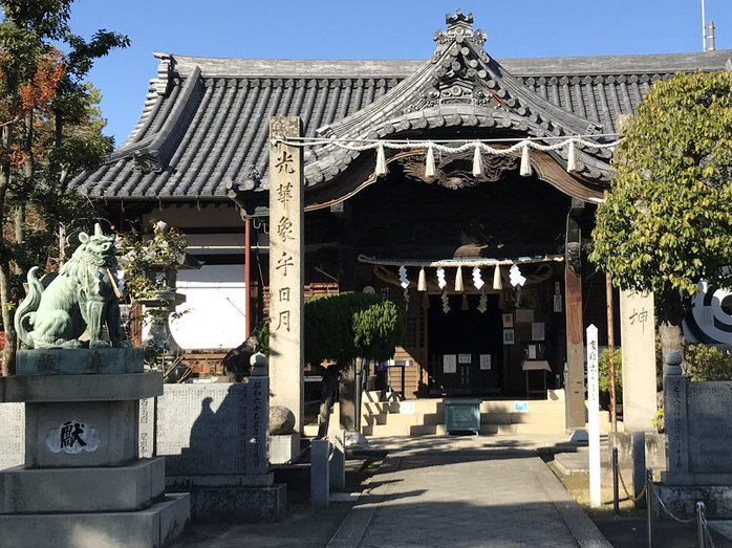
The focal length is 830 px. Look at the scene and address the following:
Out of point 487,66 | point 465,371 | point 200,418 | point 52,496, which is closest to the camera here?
point 52,496

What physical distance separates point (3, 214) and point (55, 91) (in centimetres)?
203

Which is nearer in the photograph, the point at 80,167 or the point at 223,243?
the point at 80,167

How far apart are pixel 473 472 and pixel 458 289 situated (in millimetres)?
5783

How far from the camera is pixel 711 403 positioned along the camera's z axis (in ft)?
33.0

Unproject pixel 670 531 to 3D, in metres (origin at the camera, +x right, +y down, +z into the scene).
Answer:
(3.49, 2.96, 9.27)

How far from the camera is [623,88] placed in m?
24.6

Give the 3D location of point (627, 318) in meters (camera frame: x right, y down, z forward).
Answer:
(4.40, 0.74, 13.62)

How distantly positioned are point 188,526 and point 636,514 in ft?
18.0

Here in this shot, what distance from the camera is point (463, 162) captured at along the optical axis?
1753 cm

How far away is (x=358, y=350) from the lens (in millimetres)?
14338

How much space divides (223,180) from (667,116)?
1136 cm

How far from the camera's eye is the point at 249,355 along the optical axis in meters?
15.3

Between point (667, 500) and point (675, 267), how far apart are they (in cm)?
318

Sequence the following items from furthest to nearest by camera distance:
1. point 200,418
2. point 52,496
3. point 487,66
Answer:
point 487,66 → point 200,418 → point 52,496

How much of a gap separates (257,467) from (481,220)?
9.85 m

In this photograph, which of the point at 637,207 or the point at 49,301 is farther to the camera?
the point at 637,207

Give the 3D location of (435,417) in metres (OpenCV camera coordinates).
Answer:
(1.62, 3.29, 19.09)

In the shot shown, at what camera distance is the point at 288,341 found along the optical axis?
1334cm

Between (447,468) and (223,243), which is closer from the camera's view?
(447,468)

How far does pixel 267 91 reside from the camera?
997 inches

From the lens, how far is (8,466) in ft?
37.5

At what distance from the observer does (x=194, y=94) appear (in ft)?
80.7
